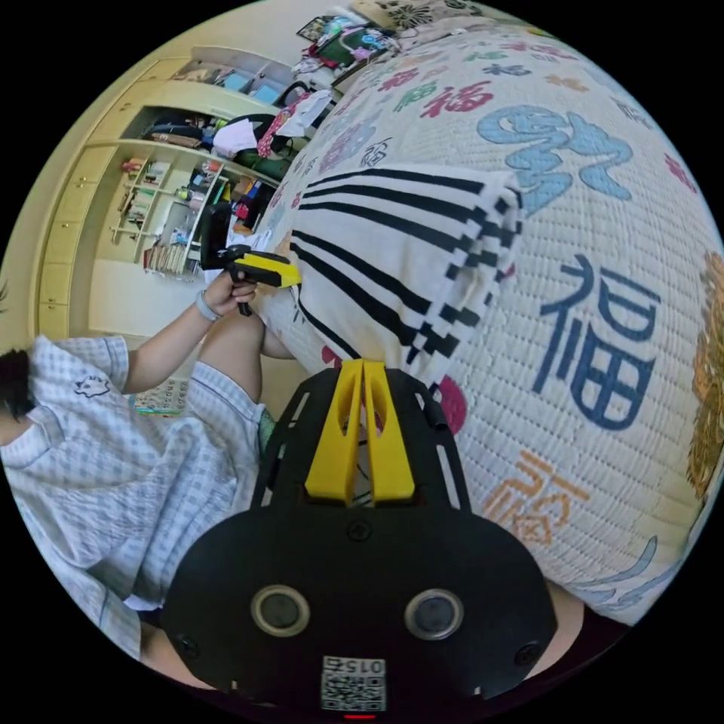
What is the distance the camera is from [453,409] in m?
0.111

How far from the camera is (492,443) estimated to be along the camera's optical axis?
3.67 inches

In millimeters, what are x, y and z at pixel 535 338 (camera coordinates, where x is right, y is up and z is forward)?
(83, 14, 81)

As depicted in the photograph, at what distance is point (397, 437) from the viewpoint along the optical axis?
75 mm

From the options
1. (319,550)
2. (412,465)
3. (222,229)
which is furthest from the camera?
(222,229)

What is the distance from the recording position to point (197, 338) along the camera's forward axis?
1.009ft

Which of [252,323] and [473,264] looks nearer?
[473,264]

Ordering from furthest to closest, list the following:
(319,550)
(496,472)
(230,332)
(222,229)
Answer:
(230,332)
(222,229)
(496,472)
(319,550)

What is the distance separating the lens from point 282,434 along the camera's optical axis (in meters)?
0.075

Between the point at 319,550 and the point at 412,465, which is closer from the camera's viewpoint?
the point at 319,550

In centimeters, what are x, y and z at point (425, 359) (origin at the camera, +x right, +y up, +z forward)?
(3.7, 0.5, 12.3)

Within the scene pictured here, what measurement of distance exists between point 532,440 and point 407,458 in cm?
6.6

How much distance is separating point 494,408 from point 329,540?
9.3 centimetres

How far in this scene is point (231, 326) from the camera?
38.7cm

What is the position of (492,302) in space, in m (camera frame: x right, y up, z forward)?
(0.069, 0.035, 0.098)

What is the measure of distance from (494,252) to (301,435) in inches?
5.10

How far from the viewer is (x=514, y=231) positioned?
8.5 cm

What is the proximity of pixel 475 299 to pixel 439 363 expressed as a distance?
4.1 centimetres

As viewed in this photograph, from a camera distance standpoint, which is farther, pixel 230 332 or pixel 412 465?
pixel 230 332

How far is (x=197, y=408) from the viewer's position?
299 mm

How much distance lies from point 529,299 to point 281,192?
67.8 cm

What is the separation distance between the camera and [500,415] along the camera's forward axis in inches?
3.59

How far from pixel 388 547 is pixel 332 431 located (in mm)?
45
